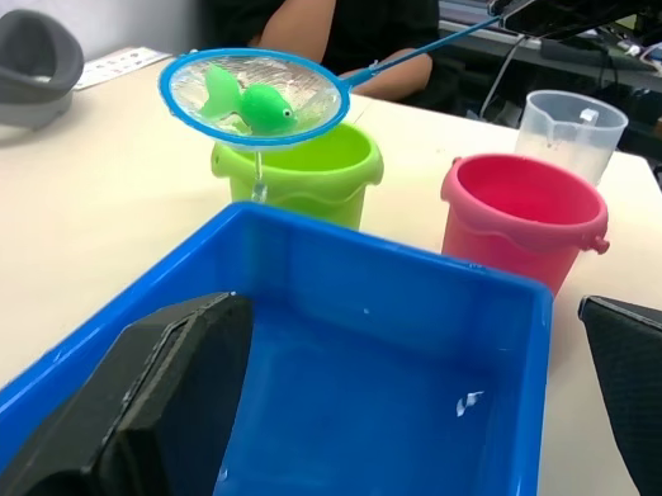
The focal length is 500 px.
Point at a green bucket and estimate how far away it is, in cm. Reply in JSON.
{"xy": [318, 178], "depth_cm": 29.4}
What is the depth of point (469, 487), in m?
0.230
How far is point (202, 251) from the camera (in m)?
0.250
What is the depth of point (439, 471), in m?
0.234
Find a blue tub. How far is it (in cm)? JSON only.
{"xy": [349, 453], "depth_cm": 23.5}
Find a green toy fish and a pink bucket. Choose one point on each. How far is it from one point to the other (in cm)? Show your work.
Green toy fish: pixel (259, 105), depth: about 24.7 cm
Pink bucket: pixel (504, 194), depth: about 38.0 cm
Difference across the image: about 15.1 cm
Depth difference = 38.0 - 24.7 = 13.3 cm
Distance = sqrt(difference across the image^2 + depth difference^2) = sqrt(15.1^2 + 13.3^2) = 20.1 cm
